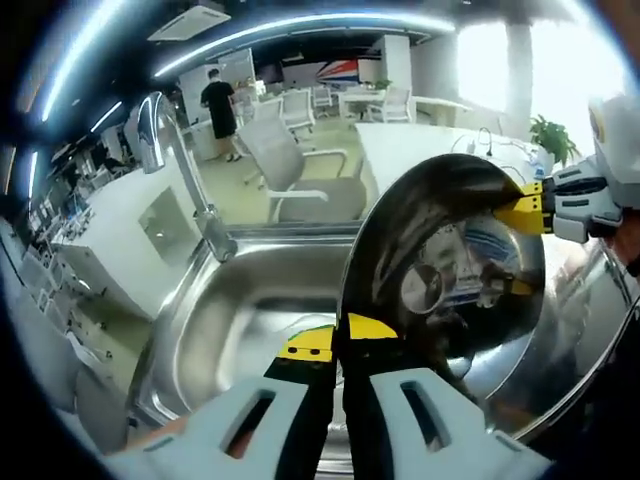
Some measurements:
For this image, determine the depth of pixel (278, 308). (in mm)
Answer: 424 millimeters
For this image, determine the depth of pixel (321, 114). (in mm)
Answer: 5031 millimeters
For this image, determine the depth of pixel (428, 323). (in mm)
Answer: 140 millimeters
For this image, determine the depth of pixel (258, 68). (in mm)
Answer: 3169 millimeters
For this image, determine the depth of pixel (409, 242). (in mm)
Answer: 135 millimeters
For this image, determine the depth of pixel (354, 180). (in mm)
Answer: 1331 millimeters
